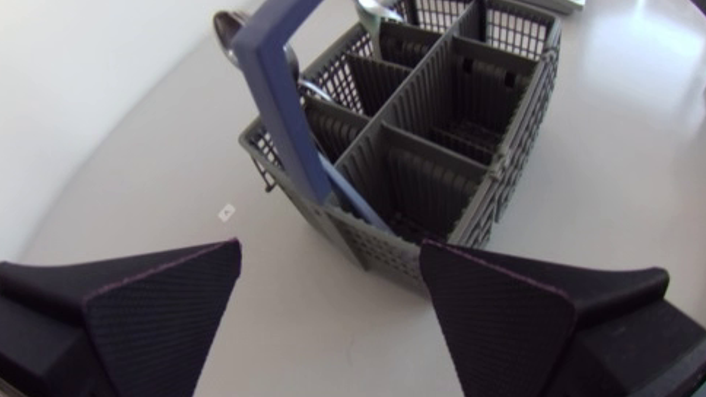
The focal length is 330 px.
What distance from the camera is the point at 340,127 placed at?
215 mm

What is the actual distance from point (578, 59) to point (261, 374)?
0.48 metres

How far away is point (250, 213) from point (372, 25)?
21.1 cm

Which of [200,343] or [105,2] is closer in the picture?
[200,343]

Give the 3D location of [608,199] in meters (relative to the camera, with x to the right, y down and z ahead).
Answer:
(0.232, 0.008, 0.233)

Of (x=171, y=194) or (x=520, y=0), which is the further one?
(x=520, y=0)

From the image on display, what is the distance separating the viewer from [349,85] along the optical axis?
24.8 centimetres

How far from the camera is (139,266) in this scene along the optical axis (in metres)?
0.06

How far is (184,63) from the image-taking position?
53.5 cm

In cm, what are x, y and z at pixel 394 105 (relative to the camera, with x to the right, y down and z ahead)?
(2.5, -5.5, 19.2)

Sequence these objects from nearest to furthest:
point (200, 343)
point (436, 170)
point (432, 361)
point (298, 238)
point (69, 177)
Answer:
point (200, 343) < point (436, 170) < point (432, 361) < point (298, 238) < point (69, 177)

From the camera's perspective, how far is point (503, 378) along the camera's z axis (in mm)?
67

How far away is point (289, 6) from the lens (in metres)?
0.09

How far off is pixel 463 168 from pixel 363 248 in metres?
0.07

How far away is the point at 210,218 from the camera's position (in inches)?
13.00

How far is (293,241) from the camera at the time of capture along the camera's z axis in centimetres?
29.4

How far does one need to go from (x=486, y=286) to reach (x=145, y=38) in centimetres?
65.4

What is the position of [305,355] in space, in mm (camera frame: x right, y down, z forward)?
(-35, 125, 239)

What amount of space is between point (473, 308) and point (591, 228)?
222 mm

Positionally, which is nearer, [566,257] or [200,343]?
[200,343]

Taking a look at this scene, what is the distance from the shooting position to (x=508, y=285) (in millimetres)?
69

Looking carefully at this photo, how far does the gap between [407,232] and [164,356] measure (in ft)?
0.66

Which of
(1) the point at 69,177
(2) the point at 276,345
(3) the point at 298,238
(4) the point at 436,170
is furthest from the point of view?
(1) the point at 69,177
